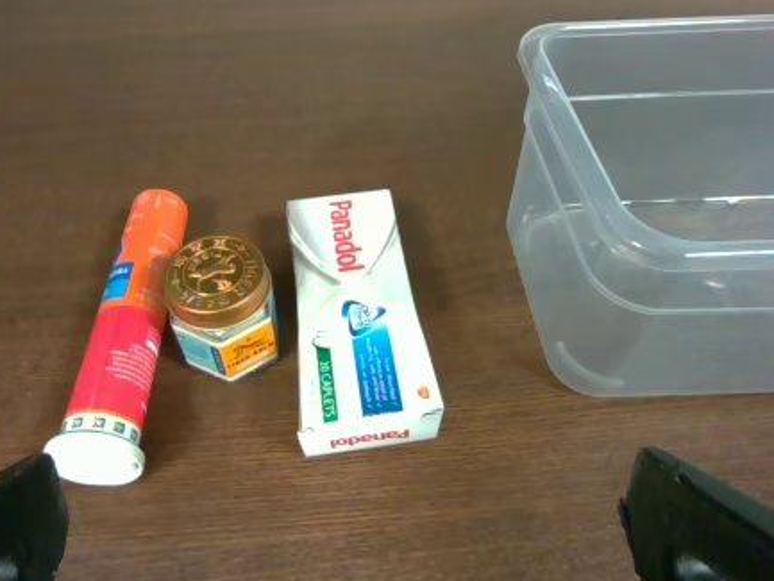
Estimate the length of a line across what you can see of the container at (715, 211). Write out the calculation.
Real size ≈ 15.5 cm
Opposite edges: (710, 19), (723, 392)
Size in pixels = √((723 - 710)² + (392 - 19)²) = 373 px
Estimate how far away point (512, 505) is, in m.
0.21
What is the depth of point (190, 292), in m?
0.22
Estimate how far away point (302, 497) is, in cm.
21.8
